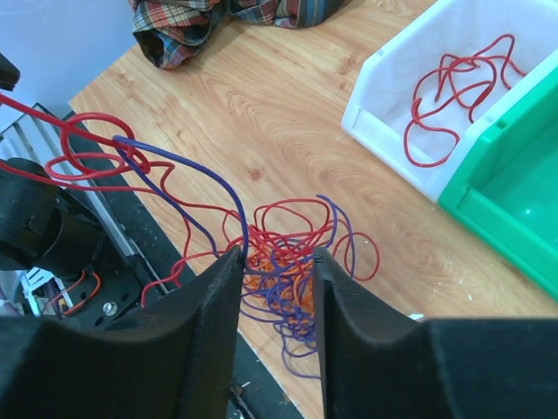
Q1. Exercise: find the lateral displacement from the fingertips to the plaid cloth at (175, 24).
(A) left by 141 mm
(B) right by 141 mm
A1. A

Q2. In which lateral direction, left or right, does the white bin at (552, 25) sit relative to the gripper?
(A) right
(B) left
A2. A

Q3. how far forward must the claw go to be level with the white bin
(A) 57 mm
(B) 114 mm
(C) 231 mm
A3. C

Q4. Determine if the end effector, advanced 490 mm along its pointing direction, would still be short of the plaid cloth.
(A) No
(B) Yes
A4. A

